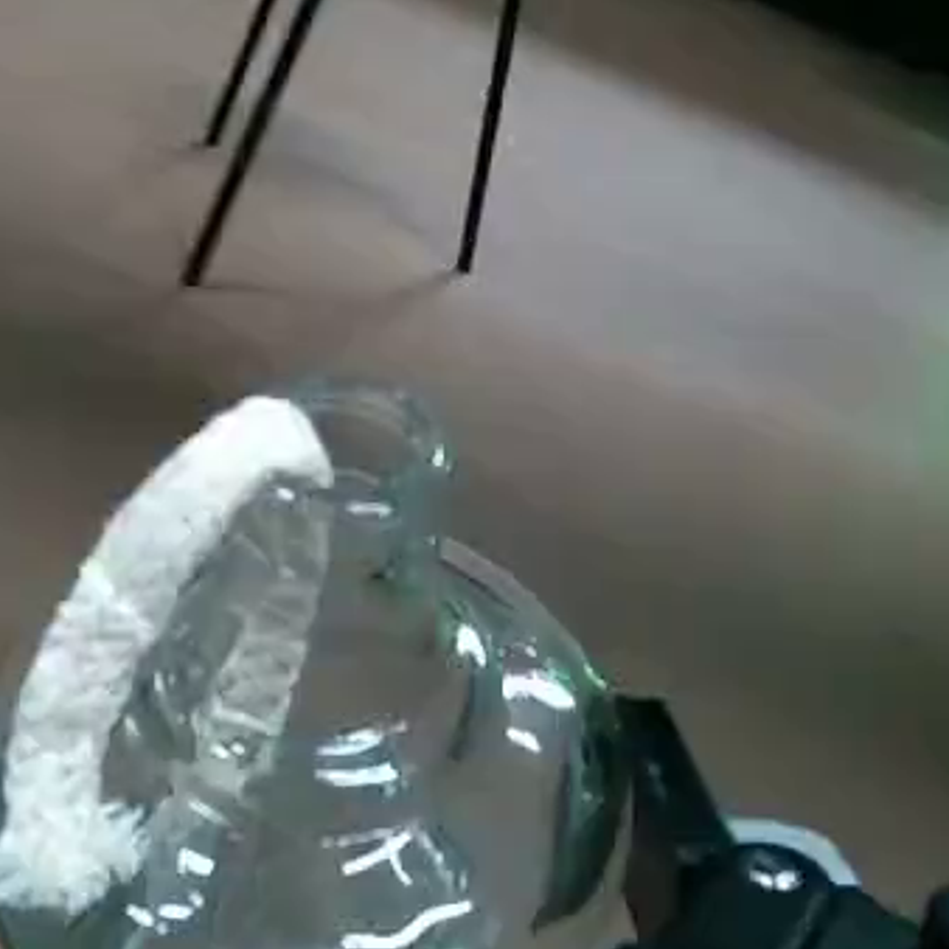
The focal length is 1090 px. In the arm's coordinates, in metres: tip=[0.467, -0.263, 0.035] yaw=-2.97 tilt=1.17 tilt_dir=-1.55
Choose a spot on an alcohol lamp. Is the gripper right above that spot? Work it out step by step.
Alcohol lamp: pixel (327, 734)
Spot straight below the gripper: (326, 722)
Error right in the image ≈ -0.006 m
Error up in the image ≈ -0.024 m
Image right, in the arm's axes = (cos(yaw), sin(yaw)) = (cos(-2.97), sin(-2.97)) = (-0.985, -0.171)
Image up, in the arm's axes = (-sin(yaw), cos(yaw)) = (0.171, -0.985)
Move = error right × image right + error up × image up = -0.006 × (-0.985, -0.171) + (-0.024) × (0.171, -0.985) = (0.002, 0.025) m
Target = tip + move = (0.467, -0.263) + (0.002, 0.025) = (0.469, -0.238) m
Length of the move = √(0.002² + 0.025²) = 0.025 m
Lined up (within 0.02 m)? 0.025 ≥ 0.02, so no
